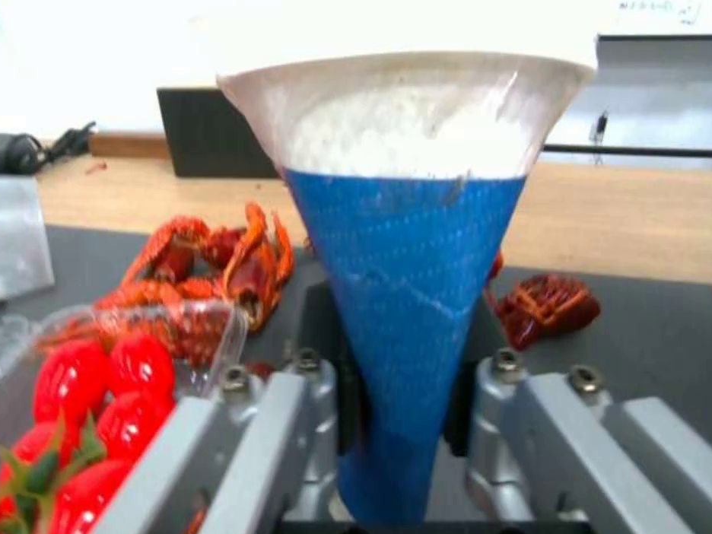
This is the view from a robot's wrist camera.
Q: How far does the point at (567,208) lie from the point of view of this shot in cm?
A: It's roughly 38.2 cm from the lens.
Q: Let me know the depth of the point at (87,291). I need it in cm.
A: 27.0 cm.
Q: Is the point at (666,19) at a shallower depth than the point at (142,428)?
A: Nope.
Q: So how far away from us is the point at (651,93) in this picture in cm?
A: Approximately 209.3 cm.
